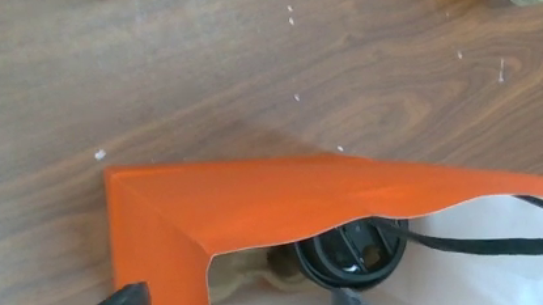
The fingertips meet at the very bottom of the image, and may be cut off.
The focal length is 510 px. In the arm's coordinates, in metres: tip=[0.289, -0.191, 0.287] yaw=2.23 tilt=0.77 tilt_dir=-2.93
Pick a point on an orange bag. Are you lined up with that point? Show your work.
Orange bag: at (177, 215)
Going straight down, the gripper lands at: (112, 187)
Offset right in the picture ≈ -0.002 m
Offset up in the picture ≈ 0.013 m (as if seen from straight overhead; perspective puts the point's pixel below the landing spot)
Picture right, in the arm's axes = (cos(yaw), sin(yaw)) = (cos(2.23), sin(2.23)) = (-0.612, 0.790)
Picture up, in the arm's axes = (-sin(yaw), cos(yaw)) = (-0.790, -0.612)
Move = offset right × picture right + offset up × picture up = -0.002 × (-0.612, 0.790) + 0.013 × (-0.790, -0.612) = (-0.009, -0.010) m
Goal = tip + move = (0.289, -0.191) + (-0.009, -0.010) = (0.280, -0.201) m
Distance to move = √((-0.009)² + (-0.010)²) = 0.013 m
Lined up (within 0.02 m)? 0.013 < 0.02, so yes
